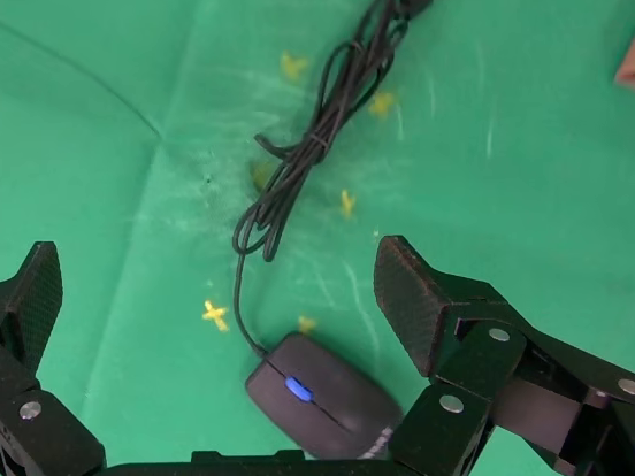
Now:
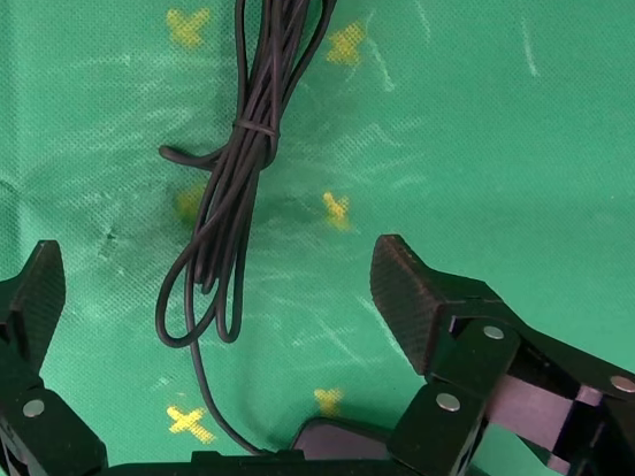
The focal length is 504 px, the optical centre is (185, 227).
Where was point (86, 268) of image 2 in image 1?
[187, 196]
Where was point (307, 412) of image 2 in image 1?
[291, 328]
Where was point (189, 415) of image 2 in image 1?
[217, 310]
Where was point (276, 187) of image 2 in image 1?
[315, 180]
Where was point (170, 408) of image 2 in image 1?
[207, 302]
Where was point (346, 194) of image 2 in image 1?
[355, 196]
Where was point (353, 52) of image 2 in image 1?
[385, 109]
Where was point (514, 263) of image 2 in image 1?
[446, 268]
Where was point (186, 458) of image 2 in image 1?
[207, 338]
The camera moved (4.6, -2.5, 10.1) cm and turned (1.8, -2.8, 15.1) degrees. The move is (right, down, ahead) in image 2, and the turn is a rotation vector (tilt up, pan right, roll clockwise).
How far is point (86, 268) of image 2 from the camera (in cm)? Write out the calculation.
Same point in image 1: (187, 196)
Lens distortion: small
Corrected for the turn = (187, 196) rotated by (-1.8, 2.8, -15.1) degrees = (205, 209)
Parallax in x = 205 - 86 = 119 px
Pixels from centre = 205 - 185 = 20 px
Depth = (focal length · move right - pixels from centre · move ahead) / parallax = (504 · 4.6 - 20 · 10.1) / 119 = (2318.4 - 202) / 119 = 2116.4 / 119 = 17.8 cm
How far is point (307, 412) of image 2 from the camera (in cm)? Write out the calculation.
Same point in image 1: (291, 328)
Lens distortion: small
Corrected for the turn = (291, 328) rotated by (-1.8, 2.8, -15.1) degrees = (343, 311)
Parallax in y = 311 - 412 = -101 px
Pixels from centre = 311 - 227 = 84 px
Depth = (focal length · move down - pixels from centre · move ahead) / parallax = (504 · (-2.5) - 84 · 10.1) / (-101) = (-1260 - 848.4) / (-101) = -2108.4 / (-101) = 20.9 cm
